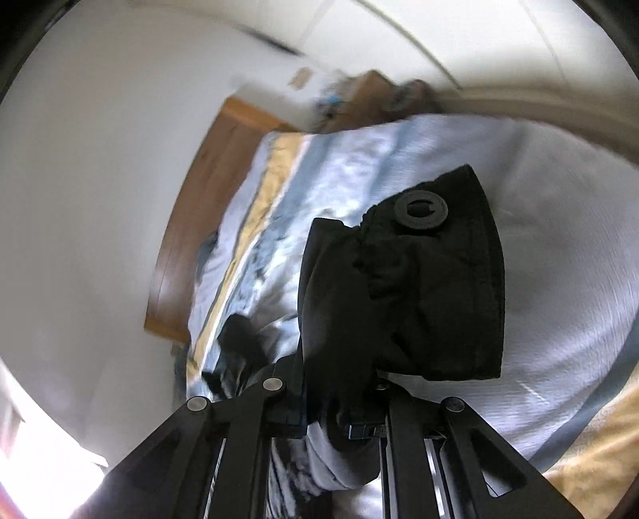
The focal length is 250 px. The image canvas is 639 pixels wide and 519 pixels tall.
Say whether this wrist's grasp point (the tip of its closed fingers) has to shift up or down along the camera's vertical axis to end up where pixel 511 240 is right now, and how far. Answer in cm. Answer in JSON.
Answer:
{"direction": "up", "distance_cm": 6.8}

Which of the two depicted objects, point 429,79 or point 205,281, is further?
point 205,281

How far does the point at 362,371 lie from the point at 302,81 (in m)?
1.755

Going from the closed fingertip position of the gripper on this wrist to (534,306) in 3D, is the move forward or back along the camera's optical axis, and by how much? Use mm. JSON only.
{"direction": "forward", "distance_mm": 28}

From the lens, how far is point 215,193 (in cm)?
139.0

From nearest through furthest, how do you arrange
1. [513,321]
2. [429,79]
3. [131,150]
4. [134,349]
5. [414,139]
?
[513,321]
[414,139]
[429,79]
[131,150]
[134,349]

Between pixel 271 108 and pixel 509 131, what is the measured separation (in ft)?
4.911

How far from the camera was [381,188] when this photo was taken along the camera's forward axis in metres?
0.414

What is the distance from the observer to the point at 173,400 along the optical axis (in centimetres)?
163.5

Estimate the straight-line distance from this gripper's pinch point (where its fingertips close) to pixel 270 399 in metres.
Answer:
0.062

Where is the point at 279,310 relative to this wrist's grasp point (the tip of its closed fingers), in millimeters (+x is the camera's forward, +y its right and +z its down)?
(447, -110, 54)

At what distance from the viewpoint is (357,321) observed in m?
0.083

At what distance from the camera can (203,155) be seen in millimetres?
1260

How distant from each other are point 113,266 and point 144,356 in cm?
91.7

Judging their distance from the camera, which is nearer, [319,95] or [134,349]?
[319,95]

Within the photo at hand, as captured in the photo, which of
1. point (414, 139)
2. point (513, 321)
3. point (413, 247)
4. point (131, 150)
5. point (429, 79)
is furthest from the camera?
point (131, 150)

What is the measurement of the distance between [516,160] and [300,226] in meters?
0.574

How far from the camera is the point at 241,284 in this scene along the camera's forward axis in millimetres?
1020

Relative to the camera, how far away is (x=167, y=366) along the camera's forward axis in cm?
190.8

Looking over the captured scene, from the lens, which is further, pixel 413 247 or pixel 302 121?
pixel 302 121

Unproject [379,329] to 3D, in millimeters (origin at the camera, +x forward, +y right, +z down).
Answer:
(84, 19, 20)

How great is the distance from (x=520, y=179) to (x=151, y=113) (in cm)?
182.8

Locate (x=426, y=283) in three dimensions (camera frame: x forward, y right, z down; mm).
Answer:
(87, 38, 4)

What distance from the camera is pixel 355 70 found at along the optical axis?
115.2 centimetres

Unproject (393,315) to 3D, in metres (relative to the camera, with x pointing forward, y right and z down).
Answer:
(0.087, 0.025, 0.016)

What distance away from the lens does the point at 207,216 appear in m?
1.440

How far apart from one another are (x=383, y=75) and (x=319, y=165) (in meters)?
0.866
